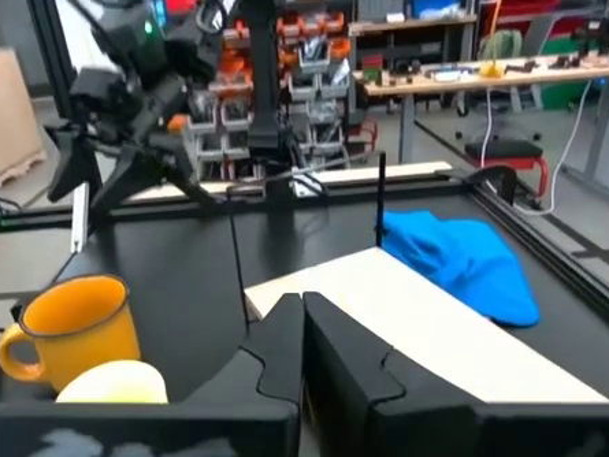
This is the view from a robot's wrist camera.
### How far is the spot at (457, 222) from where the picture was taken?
Depth: 0.702 meters.

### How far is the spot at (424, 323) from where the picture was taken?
Depth: 0.458 meters.

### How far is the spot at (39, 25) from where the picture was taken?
Depth: 0.658 meters.

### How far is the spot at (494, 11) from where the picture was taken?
Depth: 3.571 meters.

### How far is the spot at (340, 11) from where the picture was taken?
Depth: 1.983 meters.

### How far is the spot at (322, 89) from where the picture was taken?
Depth: 2.062 meters.

